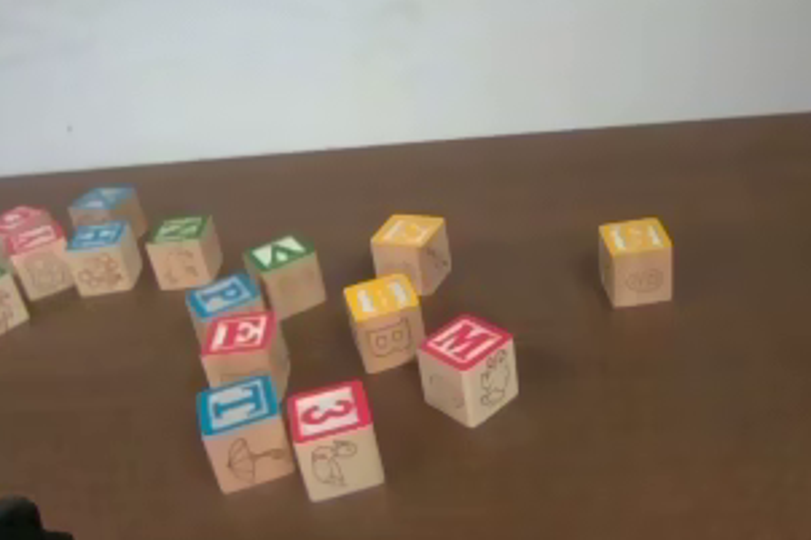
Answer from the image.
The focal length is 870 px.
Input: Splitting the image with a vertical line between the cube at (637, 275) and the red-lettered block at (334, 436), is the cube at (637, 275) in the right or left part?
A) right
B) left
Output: A
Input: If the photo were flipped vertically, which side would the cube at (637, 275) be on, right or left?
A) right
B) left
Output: A
